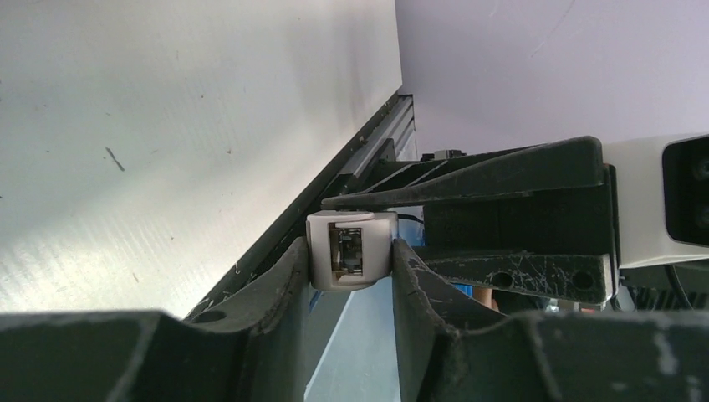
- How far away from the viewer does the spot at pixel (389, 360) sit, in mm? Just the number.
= 612
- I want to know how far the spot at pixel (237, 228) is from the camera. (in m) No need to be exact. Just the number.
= 0.25
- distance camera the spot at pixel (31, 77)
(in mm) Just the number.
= 133
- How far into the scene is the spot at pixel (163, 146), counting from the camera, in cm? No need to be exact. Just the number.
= 19
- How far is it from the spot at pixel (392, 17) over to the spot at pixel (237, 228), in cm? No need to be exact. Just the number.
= 52
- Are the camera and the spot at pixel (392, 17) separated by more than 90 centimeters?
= No
